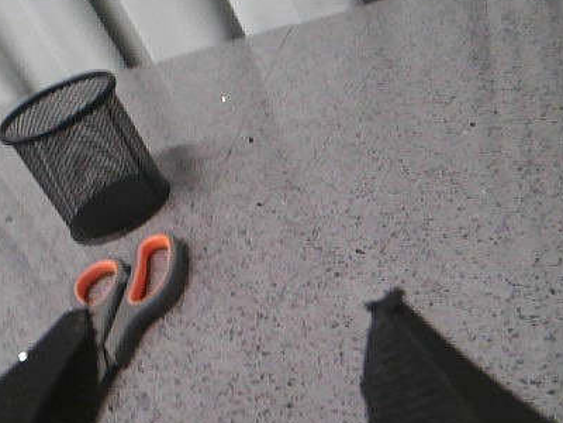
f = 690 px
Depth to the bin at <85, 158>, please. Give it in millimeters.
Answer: 467 millimeters.
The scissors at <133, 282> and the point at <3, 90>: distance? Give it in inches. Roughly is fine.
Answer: 21 inches.
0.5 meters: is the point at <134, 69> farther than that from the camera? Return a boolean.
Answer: True
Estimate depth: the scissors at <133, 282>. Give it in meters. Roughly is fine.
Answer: 0.42 meters.
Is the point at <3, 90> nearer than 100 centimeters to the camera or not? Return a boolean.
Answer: True
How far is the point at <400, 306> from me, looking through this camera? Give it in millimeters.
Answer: 111 millimeters.
